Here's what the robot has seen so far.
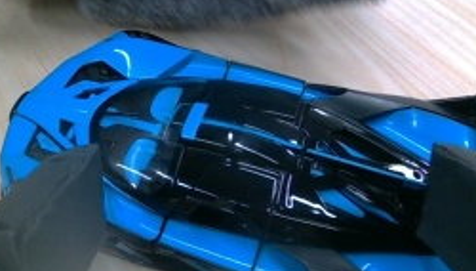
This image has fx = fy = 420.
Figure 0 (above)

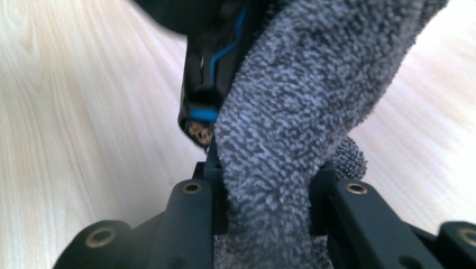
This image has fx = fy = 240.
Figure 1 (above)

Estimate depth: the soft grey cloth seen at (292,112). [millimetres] 70 millimetres
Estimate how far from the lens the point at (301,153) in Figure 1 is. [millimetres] 71 millimetres
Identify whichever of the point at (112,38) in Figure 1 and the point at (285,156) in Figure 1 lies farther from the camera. the point at (112,38) in Figure 1
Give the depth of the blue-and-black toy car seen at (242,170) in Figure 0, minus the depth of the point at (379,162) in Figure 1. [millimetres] -107 millimetres
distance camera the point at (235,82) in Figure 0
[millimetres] 124 millimetres
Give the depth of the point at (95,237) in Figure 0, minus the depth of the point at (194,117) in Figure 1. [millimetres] -31 millimetres
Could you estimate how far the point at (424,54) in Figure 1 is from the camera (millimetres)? 272 millimetres
